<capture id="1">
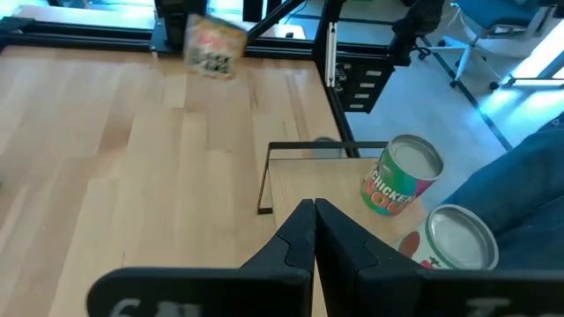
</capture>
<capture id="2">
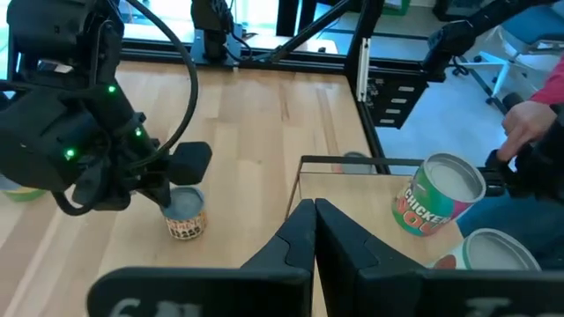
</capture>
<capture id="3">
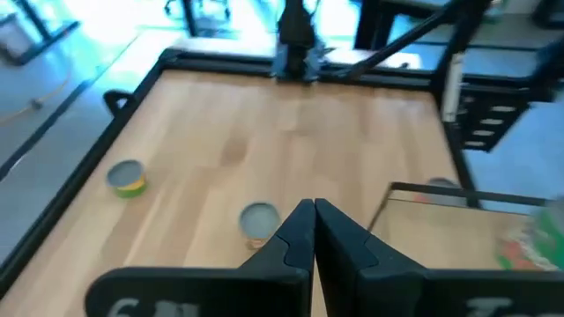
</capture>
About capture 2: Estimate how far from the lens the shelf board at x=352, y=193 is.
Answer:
36.4 cm.
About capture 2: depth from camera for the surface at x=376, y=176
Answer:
38.6 cm.
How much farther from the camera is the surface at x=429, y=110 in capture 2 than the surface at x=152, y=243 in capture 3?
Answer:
167.6 cm.
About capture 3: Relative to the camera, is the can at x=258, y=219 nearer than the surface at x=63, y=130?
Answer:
Yes.
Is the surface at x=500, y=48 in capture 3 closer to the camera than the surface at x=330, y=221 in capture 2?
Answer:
No.
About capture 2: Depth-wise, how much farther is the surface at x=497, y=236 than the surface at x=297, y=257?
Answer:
19.5 cm.
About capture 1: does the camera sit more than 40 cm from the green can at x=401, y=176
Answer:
No.
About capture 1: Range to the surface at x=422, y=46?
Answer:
264.7 cm.
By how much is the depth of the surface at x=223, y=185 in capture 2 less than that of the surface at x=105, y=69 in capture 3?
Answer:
180.1 cm.
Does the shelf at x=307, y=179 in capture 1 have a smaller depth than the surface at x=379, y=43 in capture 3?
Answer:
Yes.
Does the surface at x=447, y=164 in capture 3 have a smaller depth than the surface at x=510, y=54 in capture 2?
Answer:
Yes.
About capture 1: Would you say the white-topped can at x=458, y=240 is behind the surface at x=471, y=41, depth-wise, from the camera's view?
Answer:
No.
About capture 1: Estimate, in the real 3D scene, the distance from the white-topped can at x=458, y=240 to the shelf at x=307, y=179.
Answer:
17.3 cm.
